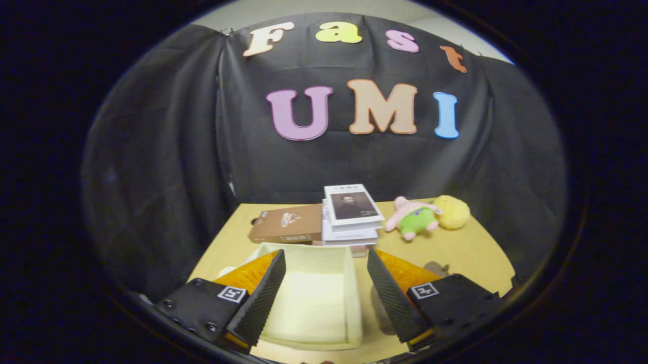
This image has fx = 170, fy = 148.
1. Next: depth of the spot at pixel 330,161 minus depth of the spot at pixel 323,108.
It's 0.13 metres farther away.
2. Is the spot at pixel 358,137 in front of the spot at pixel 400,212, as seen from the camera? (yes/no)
No.
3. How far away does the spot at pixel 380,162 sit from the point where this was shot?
Close to 0.86 metres.
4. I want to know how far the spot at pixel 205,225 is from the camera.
I'd estimate 0.70 metres.
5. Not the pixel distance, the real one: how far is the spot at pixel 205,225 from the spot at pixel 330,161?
About 0.79 metres, straight-line.
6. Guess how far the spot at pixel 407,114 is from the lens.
Close to 0.73 metres.
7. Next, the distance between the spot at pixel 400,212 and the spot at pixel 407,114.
Roughly 0.60 metres in a straight line.
